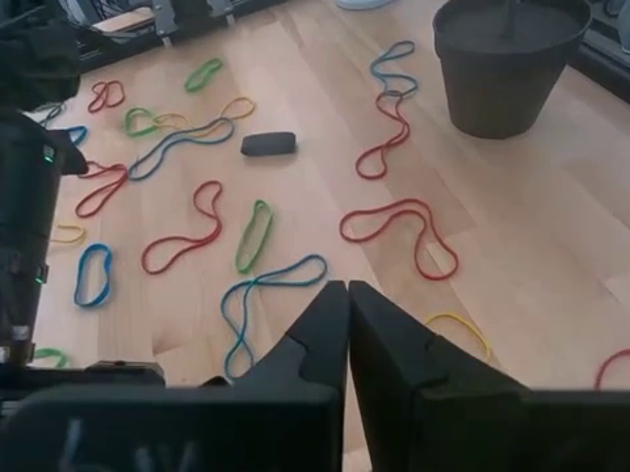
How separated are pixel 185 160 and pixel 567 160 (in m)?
0.38

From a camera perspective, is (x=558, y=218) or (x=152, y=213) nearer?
(x=558, y=218)

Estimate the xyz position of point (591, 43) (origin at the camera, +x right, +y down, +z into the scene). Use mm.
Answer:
(284, -198, 449)

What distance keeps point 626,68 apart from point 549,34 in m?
0.12

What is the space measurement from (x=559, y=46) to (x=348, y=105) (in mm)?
218

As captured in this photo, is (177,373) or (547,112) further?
(547,112)

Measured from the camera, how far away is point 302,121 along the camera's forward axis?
0.48 metres

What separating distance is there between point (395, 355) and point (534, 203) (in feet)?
1.12

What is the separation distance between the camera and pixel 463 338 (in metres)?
0.30

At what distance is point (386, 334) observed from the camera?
7.4 centimetres

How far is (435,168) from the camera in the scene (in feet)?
1.33

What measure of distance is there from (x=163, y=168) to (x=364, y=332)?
444mm

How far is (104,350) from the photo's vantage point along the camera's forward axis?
1.123ft

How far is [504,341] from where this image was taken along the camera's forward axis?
11.62 inches

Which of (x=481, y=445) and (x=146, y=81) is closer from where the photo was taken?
(x=481, y=445)

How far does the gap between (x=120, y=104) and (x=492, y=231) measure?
50.9 centimetres

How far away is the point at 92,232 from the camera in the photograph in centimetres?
43.1

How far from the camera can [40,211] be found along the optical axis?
19.7 cm

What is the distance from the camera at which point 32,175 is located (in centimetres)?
19.3

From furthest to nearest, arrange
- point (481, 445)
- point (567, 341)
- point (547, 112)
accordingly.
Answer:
point (547, 112) > point (567, 341) > point (481, 445)

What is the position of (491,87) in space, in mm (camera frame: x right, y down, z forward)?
(147, -124, 361)

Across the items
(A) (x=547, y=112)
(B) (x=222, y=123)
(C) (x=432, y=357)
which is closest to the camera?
(C) (x=432, y=357)

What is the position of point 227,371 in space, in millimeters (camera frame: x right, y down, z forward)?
(-65, 101, 313)
